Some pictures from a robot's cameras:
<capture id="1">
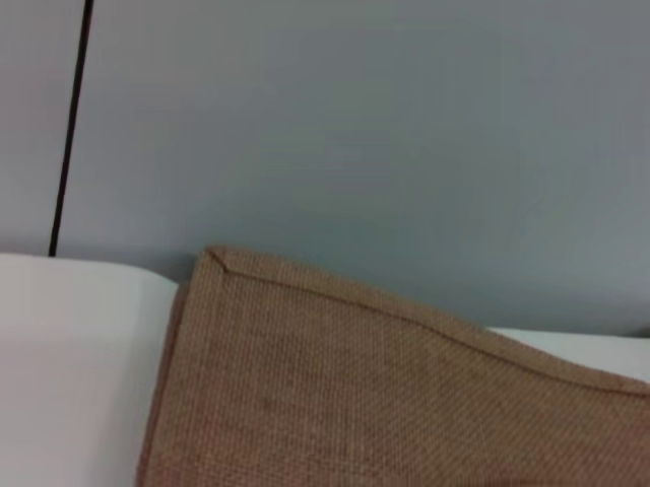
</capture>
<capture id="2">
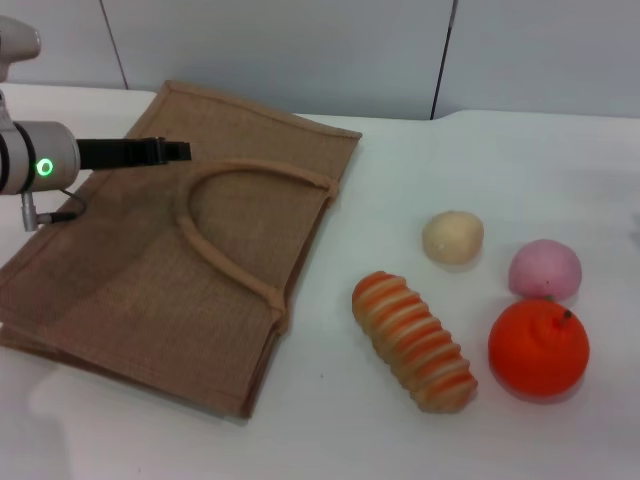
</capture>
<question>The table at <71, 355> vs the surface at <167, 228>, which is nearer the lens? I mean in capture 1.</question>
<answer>the table at <71, 355></answer>
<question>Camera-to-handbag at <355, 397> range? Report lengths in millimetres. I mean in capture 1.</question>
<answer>254 millimeters</answer>
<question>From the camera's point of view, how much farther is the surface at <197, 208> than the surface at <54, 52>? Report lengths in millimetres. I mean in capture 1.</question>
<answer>58 millimeters</answer>
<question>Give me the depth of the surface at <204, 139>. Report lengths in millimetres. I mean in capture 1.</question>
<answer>261 millimeters</answer>
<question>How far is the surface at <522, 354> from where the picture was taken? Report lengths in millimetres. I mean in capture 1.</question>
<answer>323 millimeters</answer>
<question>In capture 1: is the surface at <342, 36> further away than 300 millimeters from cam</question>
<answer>no</answer>
